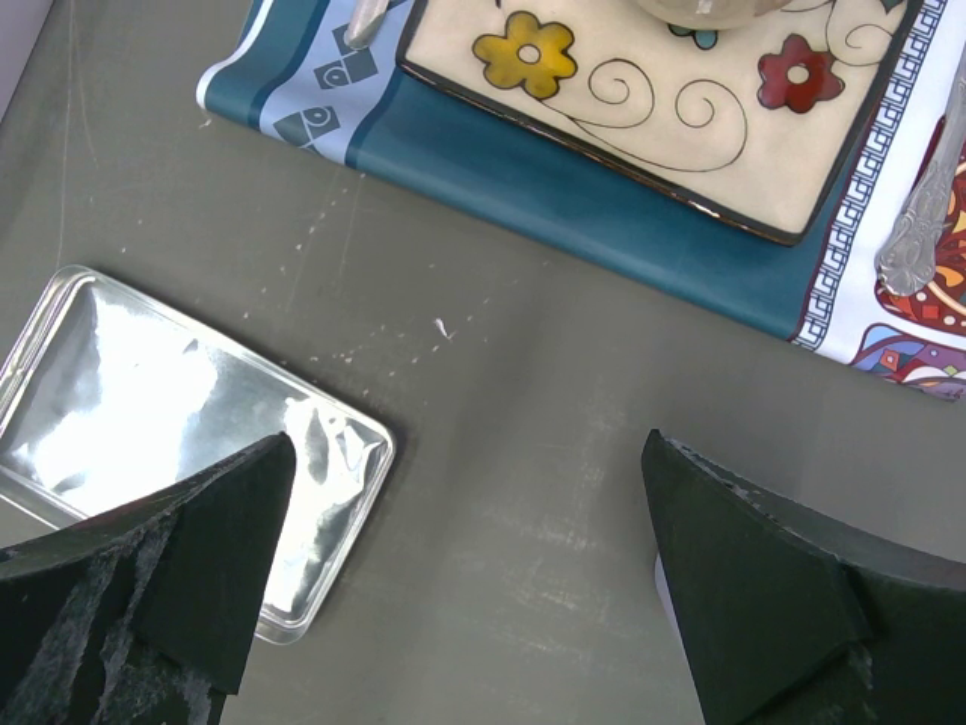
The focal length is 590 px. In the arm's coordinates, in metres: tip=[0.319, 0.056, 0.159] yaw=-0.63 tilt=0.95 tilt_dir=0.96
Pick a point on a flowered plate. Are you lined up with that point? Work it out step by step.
Flowered plate: pixel (740, 121)
Where the gripper would land if lowered vertically: (478, 429)
Offset right in the picture ≈ 0.125 m
Offset up in the picture ≈ 0.148 m
Picture right, in the arm's axes = (cos(yaw), sin(yaw)) = (cos(-0.63), sin(-0.63)) = (0.808, -0.589)
Picture up, in the arm's axes = (-sin(yaw), cos(yaw)) = (0.589, 0.808)
Move = offset right · picture right + offset up · picture up = 0.125 · (0.808, -0.589) + 0.148 · (0.589, 0.808) = (0.188, 0.046) m
Target = tip + move = (0.319, 0.056) + (0.188, 0.046) = (0.507, 0.102) m
Length of the move = √(0.188² + 0.046²) = 0.194 m
Lined up (within 0.02 m)? 0.194 ≥ 0.02, so no
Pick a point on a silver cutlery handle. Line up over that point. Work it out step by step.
Silver cutlery handle: pixel (907, 256)
Where the gripper would land if lowered vertically: (478, 429)
Offset right in the picture ≈ 0.208 m
Offset up in the picture ≈ 0.085 m
Picture right, in the arm's axes = (cos(yaw), sin(yaw)) = (cos(-0.63), sin(-0.63)) = (0.808, -0.589)
Picture up, in the arm's axes = (-sin(yaw), cos(yaw)) = (0.589, 0.808)
Move = offset right · picture right + offset up · picture up = 0.208 · (0.808, -0.589) + 0.085 · (0.589, 0.808) = (0.218, -0.054) m
Target = tip + move = (0.319, 0.056) + (0.218, -0.054) = (0.537, 0.002) m
Length of the move = √(0.218² + (-0.054)²) = 0.225 m
Already lined up (within 0.02 m)? 0.225 ≥ 0.02, so no
